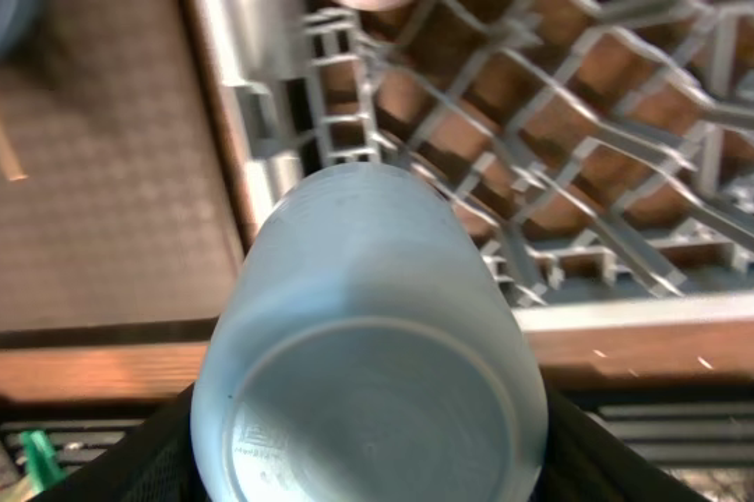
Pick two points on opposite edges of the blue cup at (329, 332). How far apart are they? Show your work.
Real size: about 5.3 cm
Edge pixels: (214, 332), (520, 332)
Size in the image = 520 - 214 = 306 px
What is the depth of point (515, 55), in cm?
23.7
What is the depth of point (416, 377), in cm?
7.0
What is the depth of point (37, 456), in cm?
39.8
